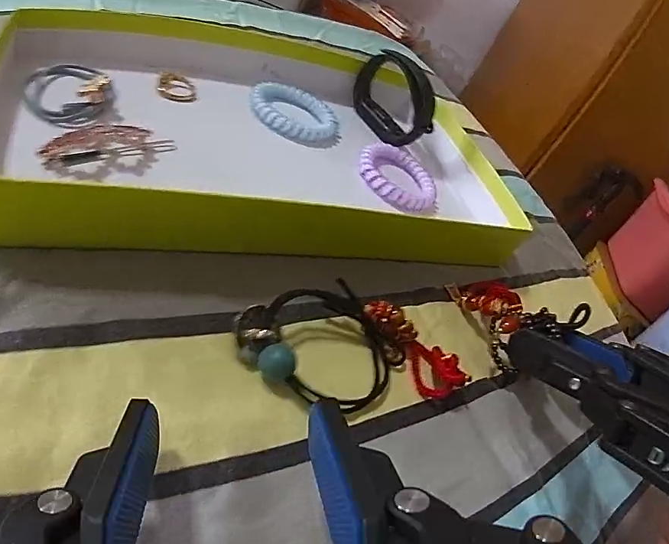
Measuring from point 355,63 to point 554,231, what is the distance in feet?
0.668

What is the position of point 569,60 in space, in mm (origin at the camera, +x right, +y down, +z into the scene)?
(562, -475, 904)

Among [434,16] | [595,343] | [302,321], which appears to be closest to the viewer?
[302,321]

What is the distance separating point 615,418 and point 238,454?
0.131m

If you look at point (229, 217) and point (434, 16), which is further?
point (434, 16)

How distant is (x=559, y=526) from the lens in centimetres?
7.3

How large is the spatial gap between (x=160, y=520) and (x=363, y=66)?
29.6 centimetres

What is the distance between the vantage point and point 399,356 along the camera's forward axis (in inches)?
7.53

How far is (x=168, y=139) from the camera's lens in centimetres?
20.9

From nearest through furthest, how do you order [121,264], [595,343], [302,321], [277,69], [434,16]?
[121,264], [302,321], [595,343], [277,69], [434,16]

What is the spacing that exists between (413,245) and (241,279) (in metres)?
0.086

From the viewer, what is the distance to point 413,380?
190mm

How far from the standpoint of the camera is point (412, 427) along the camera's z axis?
17.5 cm

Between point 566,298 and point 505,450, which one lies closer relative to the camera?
point 505,450

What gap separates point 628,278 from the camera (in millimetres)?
855

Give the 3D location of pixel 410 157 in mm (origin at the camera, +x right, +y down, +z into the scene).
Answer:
(50, -71, 291)

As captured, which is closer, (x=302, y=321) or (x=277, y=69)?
(x=302, y=321)

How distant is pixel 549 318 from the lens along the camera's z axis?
217 mm

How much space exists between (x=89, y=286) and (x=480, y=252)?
0.646 ft

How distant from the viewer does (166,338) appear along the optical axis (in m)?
0.148

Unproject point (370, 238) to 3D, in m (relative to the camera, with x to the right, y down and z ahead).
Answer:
(0.016, -0.015, 0.205)

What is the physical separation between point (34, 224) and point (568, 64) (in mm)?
1102

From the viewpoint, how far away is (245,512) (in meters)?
0.126
